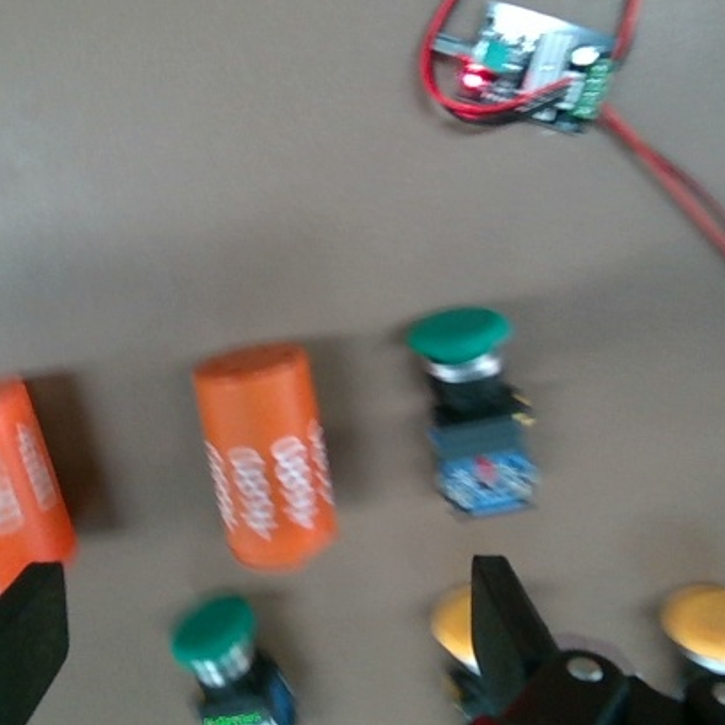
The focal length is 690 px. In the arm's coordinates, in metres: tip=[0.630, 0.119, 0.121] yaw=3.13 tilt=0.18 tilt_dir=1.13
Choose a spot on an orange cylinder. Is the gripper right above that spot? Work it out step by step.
Orange cylinder: pixel (268, 465)
Spot straight below the gripper: (308, 411)
Error right in the picture ≈ -0.015 m
Error up in the picture ≈ -0.017 m
Picture right, in the arm's axes = (cos(yaw), sin(yaw)) = (cos(3.13), sin(3.13)) = (-1.000, 0.012)
Picture up, in the arm's axes = (-sin(yaw), cos(yaw)) = (-0.012, -1.000)
Move = error right * picture right + error up * picture up = -0.015 * (-1.000, 0.012) + (-0.017) * (-0.012, -1.000) = (0.015, 0.017) m
New position = tip + move = (0.630, 0.119) + (0.015, 0.017) = (0.645, 0.136) m
Distance to move = sqrt(0.015^2 + 0.017^2) = 0.023 m
Lined up (within 0.02 m)? 0.023 >= 0.02, so no
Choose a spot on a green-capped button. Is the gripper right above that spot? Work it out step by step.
Green-capped button: pixel (461, 334)
Spot straight below the gripper: (308, 411)
Error right in the picture ≈ 0.058 m
Error up in the picture ≈ 0.029 m
Picture right, in the arm's axes = (cos(yaw), sin(yaw)) = (cos(3.13), sin(3.13)) = (-1.000, 0.012)
Picture up, in the arm's axes = (-sin(yaw), cos(yaw)) = (-0.012, -1.000)
Move = error right * picture right + error up * picture up = 0.058 * (-1.000, 0.012) + 0.029 * (-0.012, -1.000) = (-0.058, -0.028) m
New position = tip + move = (0.630, 0.119) + (-0.058, -0.028) = (0.572, 0.091) m
Distance to move = sqrt((-0.058)^2 + (-0.028)^2) = 0.064 m
Lined up (within 0.02 m)? 0.064 >= 0.02, so no
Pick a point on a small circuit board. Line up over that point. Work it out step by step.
Small circuit board: pixel (525, 50)
Spot straight below the gripper: (308, 411)
Error right in the picture ≈ 0.079 m
Error up in the picture ≈ 0.131 m
Picture right, in the arm's axes = (cos(yaw), sin(yaw)) = (cos(3.13), sin(3.13)) = (-1.000, 0.012)
Picture up, in the arm's axes = (-sin(yaw), cos(yaw)) = (-0.012, -1.000)
Move = error right * picture right + error up * picture up = 0.079 * (-1.000, 0.012) + 0.131 * (-0.012, -1.000) = (-0.081, -0.130) m
New position = tip + move = (0.630, 0.119) + (-0.081, -0.130) = (0.549, -0.011) m
Distance to move = sqrt((-0.081)^2 + (-0.130)^2) = 0.153 m
Lined up to begin with (within 0.02 m)? 0.153 >= 0.02, so no
